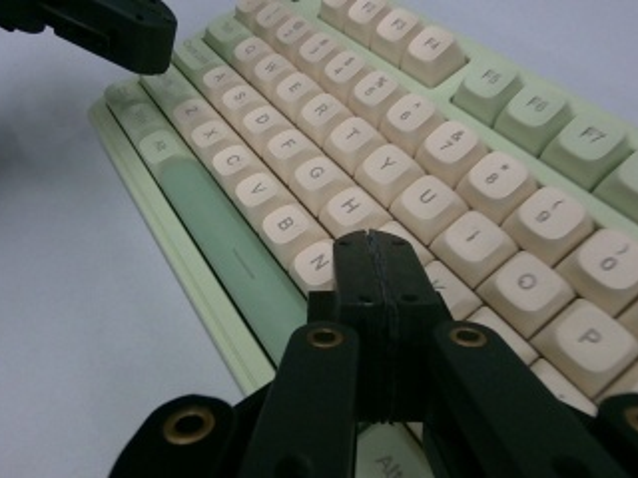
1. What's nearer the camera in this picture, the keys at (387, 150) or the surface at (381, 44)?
The keys at (387, 150)
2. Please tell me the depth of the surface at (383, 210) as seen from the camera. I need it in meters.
0.137 m
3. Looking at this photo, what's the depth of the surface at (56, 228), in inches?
8.0 in
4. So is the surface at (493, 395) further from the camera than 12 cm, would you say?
No
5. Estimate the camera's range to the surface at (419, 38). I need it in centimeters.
16.1 cm
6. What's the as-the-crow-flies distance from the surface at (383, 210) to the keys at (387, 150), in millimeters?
22 mm
